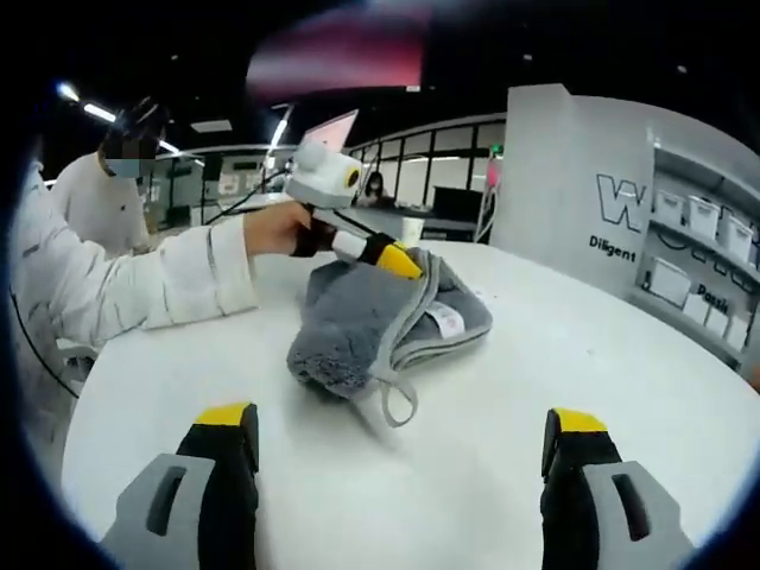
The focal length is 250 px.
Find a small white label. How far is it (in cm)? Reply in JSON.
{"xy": [449, 321], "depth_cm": 23.5}
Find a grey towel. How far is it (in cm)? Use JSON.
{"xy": [354, 359], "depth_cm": 16.6}
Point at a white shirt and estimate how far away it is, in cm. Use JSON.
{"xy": [202, 255], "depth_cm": 24.3}
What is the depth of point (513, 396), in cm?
20.2
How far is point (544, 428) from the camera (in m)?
0.163
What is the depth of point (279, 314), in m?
0.294
